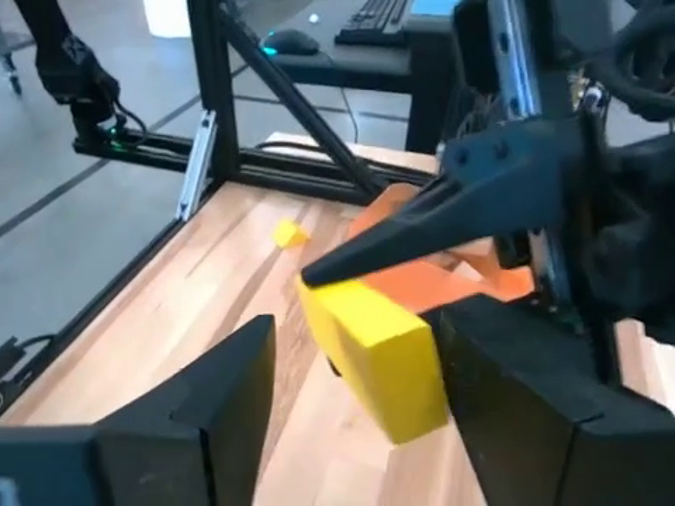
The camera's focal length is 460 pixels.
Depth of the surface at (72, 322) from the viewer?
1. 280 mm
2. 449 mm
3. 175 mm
2
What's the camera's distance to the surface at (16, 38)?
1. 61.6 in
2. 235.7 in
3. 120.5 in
3
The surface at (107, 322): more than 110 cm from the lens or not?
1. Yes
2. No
2
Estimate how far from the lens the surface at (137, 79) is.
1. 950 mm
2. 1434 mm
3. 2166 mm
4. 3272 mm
4
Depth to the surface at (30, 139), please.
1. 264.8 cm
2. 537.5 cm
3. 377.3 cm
1
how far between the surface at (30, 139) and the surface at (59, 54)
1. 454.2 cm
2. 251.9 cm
2
